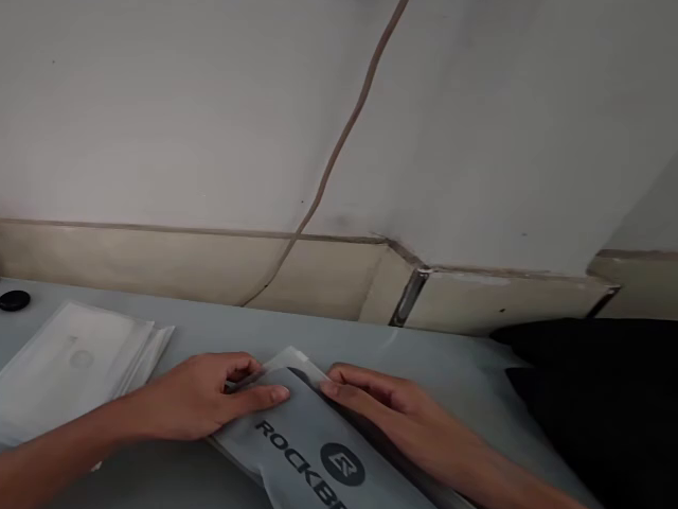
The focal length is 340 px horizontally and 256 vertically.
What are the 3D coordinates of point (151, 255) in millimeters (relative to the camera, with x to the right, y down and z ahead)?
(-278, 16, 525)

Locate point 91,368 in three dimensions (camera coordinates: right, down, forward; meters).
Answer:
(-0.256, 0.187, 0.346)

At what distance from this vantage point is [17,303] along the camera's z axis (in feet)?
1.251

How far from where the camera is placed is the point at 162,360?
402mm

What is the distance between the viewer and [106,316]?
1.375 feet

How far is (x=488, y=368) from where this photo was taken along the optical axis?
1.822 feet

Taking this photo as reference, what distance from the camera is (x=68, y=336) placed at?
0.366m

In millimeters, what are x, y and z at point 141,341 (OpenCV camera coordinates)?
(-225, 158, 406)

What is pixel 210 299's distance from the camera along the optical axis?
1.950 feet

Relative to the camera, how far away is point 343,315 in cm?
68.2

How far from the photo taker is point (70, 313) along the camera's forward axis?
0.394 metres

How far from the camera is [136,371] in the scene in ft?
1.211

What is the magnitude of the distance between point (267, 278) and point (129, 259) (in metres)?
0.233
